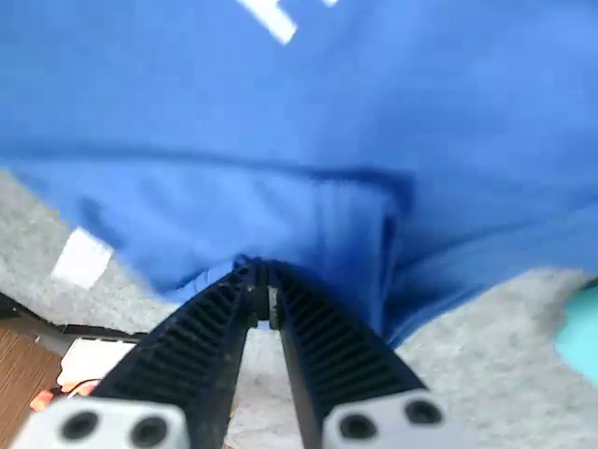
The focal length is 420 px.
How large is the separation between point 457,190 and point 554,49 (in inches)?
1.60

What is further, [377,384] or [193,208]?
[193,208]

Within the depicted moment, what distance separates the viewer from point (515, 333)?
169 millimetres

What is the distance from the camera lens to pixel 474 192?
115 mm

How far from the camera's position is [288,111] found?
114mm

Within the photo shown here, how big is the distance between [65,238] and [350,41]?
15.7 cm

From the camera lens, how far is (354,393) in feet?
0.279

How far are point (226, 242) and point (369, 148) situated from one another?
0.060 meters

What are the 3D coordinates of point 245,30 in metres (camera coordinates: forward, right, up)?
(0.102, -0.012, 0.045)

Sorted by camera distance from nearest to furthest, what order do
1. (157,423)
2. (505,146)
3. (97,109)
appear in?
1. (157,423)
2. (505,146)
3. (97,109)

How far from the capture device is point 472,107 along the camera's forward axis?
100mm

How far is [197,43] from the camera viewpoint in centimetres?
10.7

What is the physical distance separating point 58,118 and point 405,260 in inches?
4.61

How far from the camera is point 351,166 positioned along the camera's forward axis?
0.385 feet

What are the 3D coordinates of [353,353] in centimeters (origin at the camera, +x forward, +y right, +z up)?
(9.5, 1.3, -3.0)

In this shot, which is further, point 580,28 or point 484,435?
point 484,435

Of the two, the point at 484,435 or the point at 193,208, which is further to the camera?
the point at 484,435

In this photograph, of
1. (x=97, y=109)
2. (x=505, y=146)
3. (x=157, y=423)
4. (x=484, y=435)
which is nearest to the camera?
(x=157, y=423)

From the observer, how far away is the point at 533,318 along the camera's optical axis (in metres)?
0.160

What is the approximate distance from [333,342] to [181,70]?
3.15 inches

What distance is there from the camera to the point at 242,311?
11.6 cm

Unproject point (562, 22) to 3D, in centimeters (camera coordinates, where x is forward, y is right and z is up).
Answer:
(8.2, 5.2, 3.8)

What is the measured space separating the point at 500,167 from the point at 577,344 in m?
0.070
